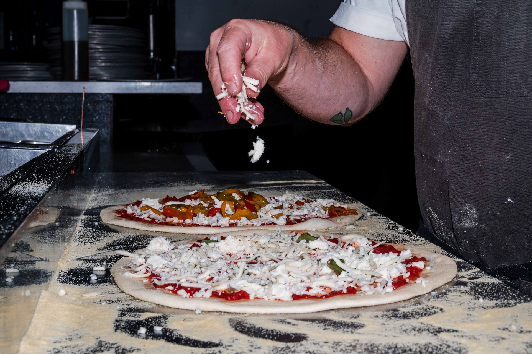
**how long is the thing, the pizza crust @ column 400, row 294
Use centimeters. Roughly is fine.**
30 cm

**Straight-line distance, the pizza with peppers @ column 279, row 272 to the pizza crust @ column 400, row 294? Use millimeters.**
117 mm

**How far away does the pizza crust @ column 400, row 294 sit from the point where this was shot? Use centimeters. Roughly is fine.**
75 cm

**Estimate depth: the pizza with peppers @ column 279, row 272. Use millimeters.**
788 mm

